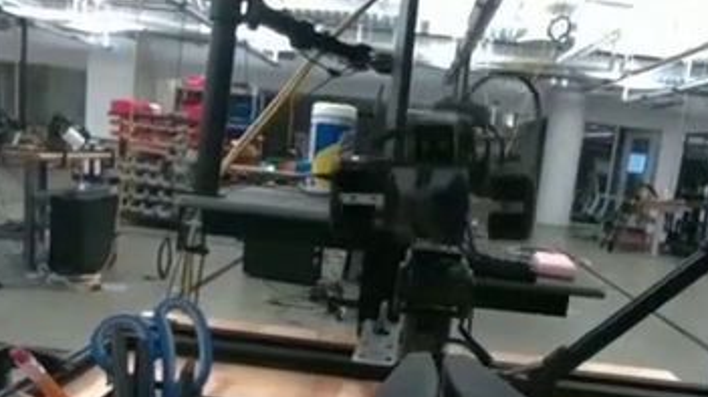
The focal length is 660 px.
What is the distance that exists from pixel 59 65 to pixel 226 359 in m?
4.666

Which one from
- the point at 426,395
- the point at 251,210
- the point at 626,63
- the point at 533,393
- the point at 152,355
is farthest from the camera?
the point at 626,63

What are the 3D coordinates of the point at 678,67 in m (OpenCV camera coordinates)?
(2.216, -0.887, 4.458)

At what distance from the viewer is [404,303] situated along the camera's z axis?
0.752 m

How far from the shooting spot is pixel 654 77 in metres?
4.497

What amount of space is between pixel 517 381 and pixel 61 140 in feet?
14.416

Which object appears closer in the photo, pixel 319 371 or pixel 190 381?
pixel 190 381

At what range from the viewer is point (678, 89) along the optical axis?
4.473 metres

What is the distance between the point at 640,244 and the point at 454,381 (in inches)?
182.38

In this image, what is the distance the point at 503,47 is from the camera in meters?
4.677

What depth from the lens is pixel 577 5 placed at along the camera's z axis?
14.823 ft

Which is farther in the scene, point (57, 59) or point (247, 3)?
point (57, 59)

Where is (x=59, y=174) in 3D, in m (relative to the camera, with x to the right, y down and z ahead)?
(-1.949, -0.149, 4.443)

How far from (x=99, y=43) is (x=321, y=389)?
4818 millimetres

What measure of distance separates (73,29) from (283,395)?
489.7 cm

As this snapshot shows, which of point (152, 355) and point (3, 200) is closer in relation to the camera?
point (152, 355)

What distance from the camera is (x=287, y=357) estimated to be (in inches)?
30.41

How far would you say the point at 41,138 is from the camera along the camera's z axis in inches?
177.61

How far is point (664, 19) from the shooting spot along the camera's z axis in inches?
174.01

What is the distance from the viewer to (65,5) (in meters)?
4.917

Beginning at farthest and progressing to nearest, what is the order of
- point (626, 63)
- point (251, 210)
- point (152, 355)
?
1. point (626, 63)
2. point (251, 210)
3. point (152, 355)

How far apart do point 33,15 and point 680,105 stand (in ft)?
15.188

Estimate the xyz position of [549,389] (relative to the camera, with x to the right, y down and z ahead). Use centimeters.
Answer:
(23.3, 22.8, 74.8)
